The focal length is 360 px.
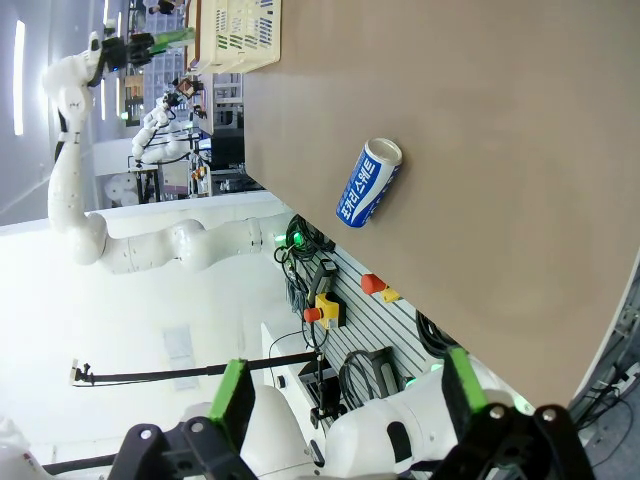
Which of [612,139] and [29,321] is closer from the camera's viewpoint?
[612,139]

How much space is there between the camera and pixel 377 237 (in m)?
0.542

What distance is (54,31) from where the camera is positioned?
10.315ft

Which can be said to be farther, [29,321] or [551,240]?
[29,321]

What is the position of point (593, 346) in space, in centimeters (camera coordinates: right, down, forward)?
(23.8, 8.5, 23.6)

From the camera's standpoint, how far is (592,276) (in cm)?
23.6

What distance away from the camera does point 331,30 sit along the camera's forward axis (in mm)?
566

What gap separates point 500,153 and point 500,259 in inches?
4.16

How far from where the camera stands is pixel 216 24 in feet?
2.293

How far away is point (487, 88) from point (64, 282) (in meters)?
2.371

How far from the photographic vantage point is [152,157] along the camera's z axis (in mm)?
3531

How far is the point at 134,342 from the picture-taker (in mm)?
2171

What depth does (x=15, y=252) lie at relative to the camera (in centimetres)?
167.4

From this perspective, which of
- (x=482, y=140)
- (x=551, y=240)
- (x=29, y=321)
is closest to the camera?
(x=551, y=240)

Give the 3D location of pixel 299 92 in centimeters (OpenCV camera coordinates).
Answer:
(-3.8, -33.7, 73.7)

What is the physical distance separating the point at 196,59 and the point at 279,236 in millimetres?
591

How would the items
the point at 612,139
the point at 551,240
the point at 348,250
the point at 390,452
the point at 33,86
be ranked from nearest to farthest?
the point at 612,139 → the point at 551,240 → the point at 390,452 → the point at 348,250 → the point at 33,86

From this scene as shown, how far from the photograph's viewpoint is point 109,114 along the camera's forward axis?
5771 millimetres

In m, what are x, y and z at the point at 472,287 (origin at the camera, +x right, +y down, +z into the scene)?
(0.173, 0.045, 0.373)

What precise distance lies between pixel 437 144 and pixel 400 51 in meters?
0.143

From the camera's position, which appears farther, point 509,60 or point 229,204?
point 229,204

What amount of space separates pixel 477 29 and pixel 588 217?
217 millimetres

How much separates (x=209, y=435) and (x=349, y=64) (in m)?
0.567
